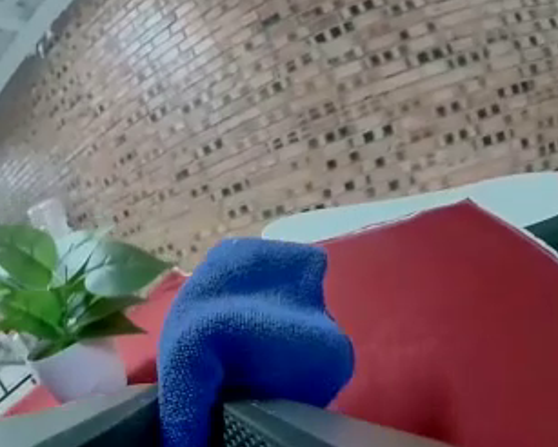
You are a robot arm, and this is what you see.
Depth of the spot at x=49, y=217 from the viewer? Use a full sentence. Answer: The spot at x=49, y=217 has a depth from the camera of 1.50 m.
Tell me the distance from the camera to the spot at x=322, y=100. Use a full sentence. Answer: The spot at x=322, y=100 lies at roughly 1.36 m from the camera.
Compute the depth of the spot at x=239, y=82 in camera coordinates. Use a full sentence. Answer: In this image, the depth of the spot at x=239, y=82 is roughly 1.38 m.
